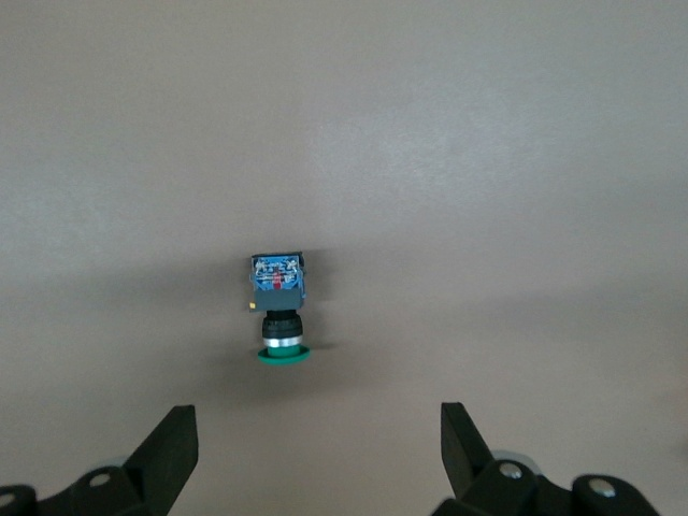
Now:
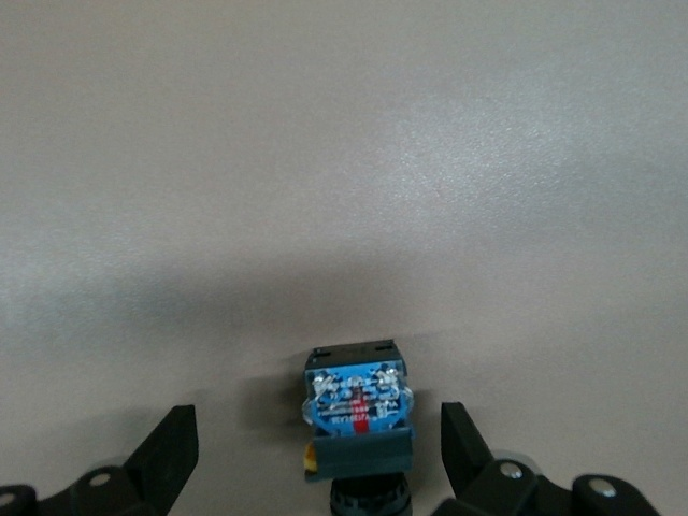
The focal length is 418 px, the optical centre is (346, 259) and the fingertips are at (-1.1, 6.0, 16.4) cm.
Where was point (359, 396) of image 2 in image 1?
[276, 271]
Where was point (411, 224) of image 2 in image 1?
[315, 191]
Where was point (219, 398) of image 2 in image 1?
[195, 268]
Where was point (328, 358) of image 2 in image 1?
[263, 254]
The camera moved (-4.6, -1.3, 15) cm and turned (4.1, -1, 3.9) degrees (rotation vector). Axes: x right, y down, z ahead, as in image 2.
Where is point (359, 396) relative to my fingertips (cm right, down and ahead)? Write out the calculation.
Match in image 1: (276, 271)
Lens distortion: small
Without the rotation = (276, 271) rotated by (-4.1, 1, -3.9) degrees = (285, 305)
Disparity in y = 305 - 396 = -91 px
Pixels from centre = 305 - 259 = 46 px
Depth = (focal length * move down - pixels from centre * move ahead) / disparity = (418 * (-1.3) - 46 * 15) / (-91) = (-543.4 - 690) / (-91) = -1233.4 / (-91) = 13.6 cm
Right of the camera = (x - centre x) * depth / focal length = (359 - 346) * 13.6 / 418 = 0.4 cm
Down from the camera = (y - centre y) * depth / focal length = (396 - 259) * 13.6 / 418 = 4.5 cm
Offset = (right, down, depth) - fingertips = (0.4, 4.5, 13.6) - (-1.1, 6.0, 16.4) = (1.5, -1.5, -2.8) cm
If I closed now, would that point be between the fingertips? no
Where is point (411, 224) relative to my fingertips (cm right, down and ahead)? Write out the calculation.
Match in image 1: (315, 191)
Lens distortion: small
Without the rotation = (315, 191) rotated by (-4.1, 1, -3.9) degrees = (319, 223)
Disparity in x = 319 - 411 = -92 px
Pixels from centre = 319 - 346 = -27 px
Depth = (focal length * move right - pixels from centre * move ahead) / disparity = (418 * (-4.6) - (-27) * 15) / (-92) = (-1922.8 - (-405)) / (-92) = -1517.8 / (-92) = 16.5 cm
Right of the camera = (x - centre x) * depth / focal length = (411 - 346) * 16.5 / 418 = 2.6 cm
Down from the camera = (y - centre y) * depth / focal length = (224 - 259) * 16.5 / 418 = -1.4 cm
Offset = (right, down, depth) - fingertips = (2.6, -1.4, 16.5) - (-1.1, 6.0, 16.4) = (3.7, -7.4, 0.1) cm
If I closed now, would that point be between the fingertips? no
